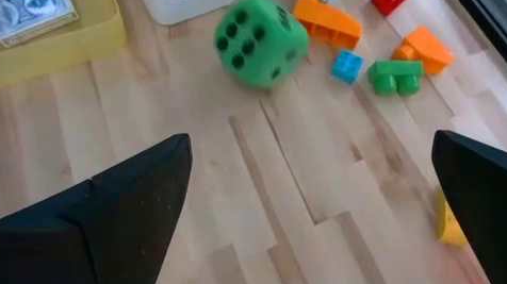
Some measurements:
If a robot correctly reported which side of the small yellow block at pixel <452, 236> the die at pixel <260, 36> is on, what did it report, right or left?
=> left
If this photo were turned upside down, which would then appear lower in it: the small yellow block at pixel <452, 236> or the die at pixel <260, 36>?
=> the die
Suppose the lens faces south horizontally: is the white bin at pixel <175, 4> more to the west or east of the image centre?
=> east
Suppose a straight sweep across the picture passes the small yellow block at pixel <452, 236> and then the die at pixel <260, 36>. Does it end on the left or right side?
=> left
